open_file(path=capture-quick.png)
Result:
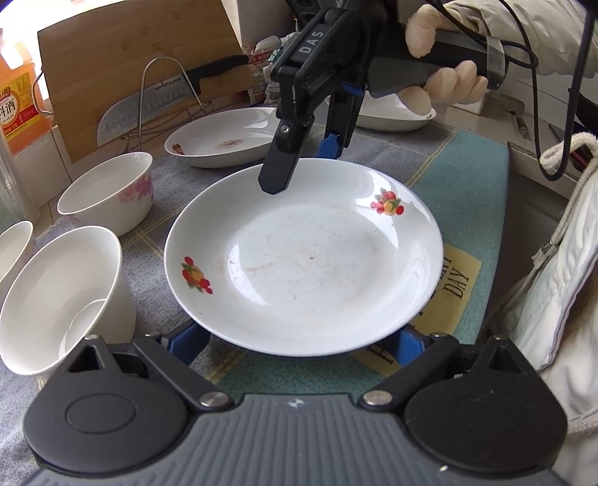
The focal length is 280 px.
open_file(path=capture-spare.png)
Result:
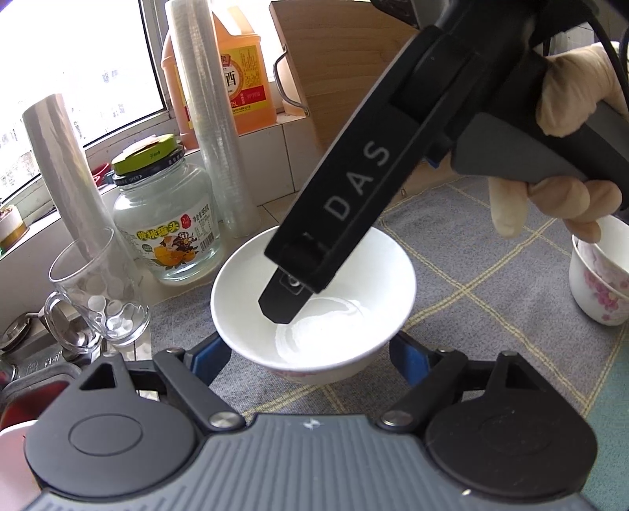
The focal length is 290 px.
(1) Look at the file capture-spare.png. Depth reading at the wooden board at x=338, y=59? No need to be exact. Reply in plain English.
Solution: From the look of it, the wooden board at x=338, y=59 is 30 centimeters from the camera.
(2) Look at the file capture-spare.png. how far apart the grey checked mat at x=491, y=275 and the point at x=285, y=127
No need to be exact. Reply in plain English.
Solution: A string stretched from the grey checked mat at x=491, y=275 to the point at x=285, y=127 would measure 31 centimeters.
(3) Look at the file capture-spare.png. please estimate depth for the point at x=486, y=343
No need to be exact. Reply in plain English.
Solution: The z-distance from the camera to the point at x=486, y=343 is 19 centimeters.
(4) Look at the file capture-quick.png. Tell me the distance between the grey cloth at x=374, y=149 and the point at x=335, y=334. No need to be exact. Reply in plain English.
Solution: Between the grey cloth at x=374, y=149 and the point at x=335, y=334, the distance is 26 centimeters.
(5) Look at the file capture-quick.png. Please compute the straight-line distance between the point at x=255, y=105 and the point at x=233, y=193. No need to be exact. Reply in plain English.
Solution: The distance from the point at x=255, y=105 to the point at x=233, y=193 is 39 centimeters.
